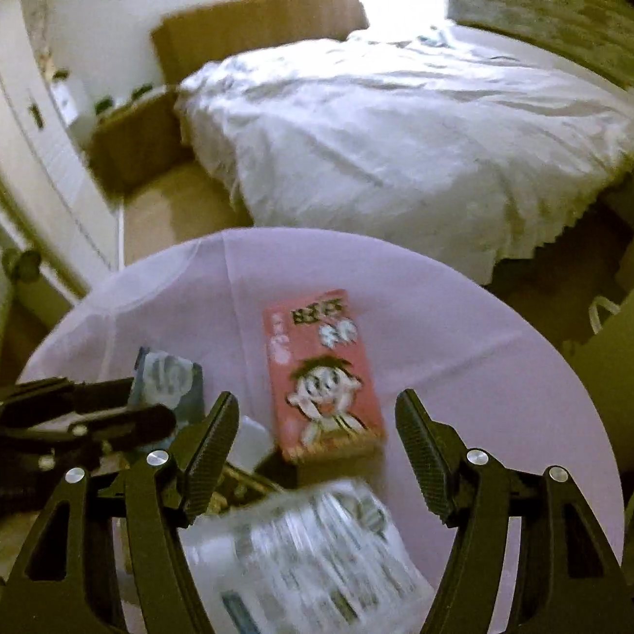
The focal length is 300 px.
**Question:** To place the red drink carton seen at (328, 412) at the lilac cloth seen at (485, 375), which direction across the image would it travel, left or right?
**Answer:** Right.

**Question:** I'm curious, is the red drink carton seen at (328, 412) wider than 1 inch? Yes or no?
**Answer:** Yes.

